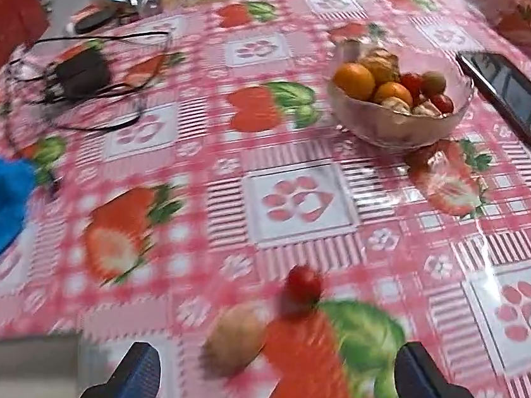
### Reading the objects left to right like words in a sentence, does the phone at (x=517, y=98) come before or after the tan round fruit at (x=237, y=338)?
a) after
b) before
a)

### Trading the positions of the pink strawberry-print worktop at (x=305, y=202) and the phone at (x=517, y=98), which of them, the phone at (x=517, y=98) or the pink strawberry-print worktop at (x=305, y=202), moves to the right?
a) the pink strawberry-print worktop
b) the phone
a)

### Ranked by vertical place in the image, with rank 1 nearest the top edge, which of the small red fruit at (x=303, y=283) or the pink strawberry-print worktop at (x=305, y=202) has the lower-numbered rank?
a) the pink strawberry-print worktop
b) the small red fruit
a)

